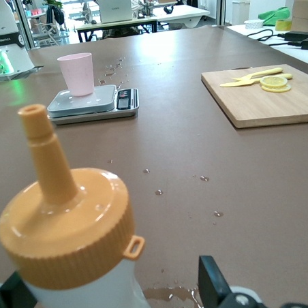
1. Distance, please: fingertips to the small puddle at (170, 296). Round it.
Around 4 inches, I'd say.
